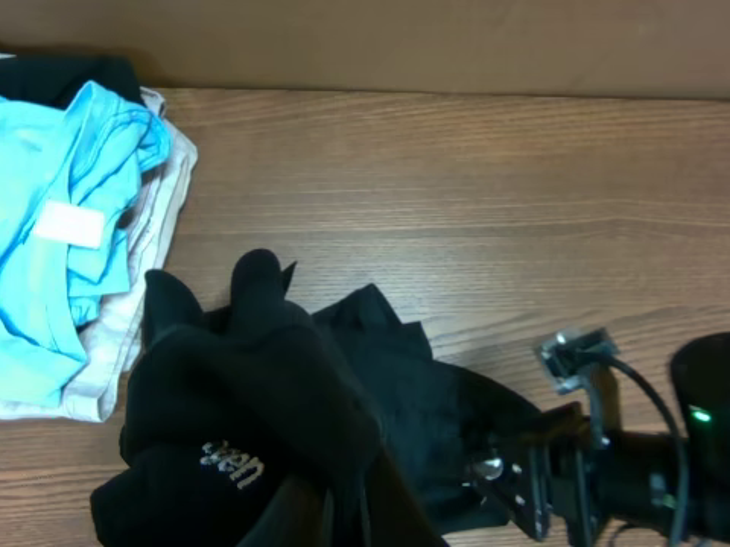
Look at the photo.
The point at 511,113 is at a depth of 577 millimeters.
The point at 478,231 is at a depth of 535 millimeters.
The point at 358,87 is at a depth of 545 millimeters.
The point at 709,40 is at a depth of 499 millimeters.
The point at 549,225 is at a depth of 549 millimeters.
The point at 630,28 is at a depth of 468 millimeters.
